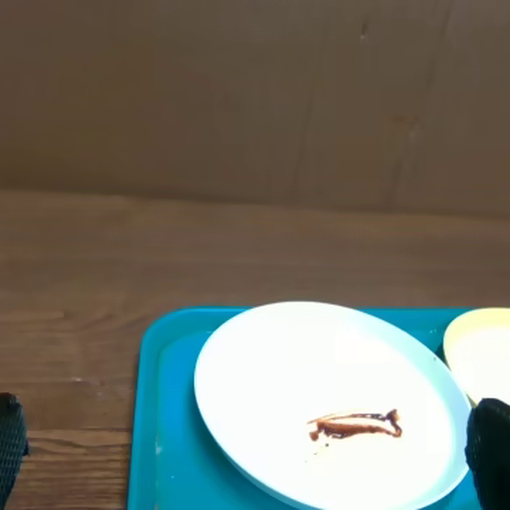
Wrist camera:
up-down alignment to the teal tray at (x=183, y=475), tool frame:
Down 15.7 centimeters
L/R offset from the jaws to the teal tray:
Left 3.6 centimeters
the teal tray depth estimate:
26.4 centimeters
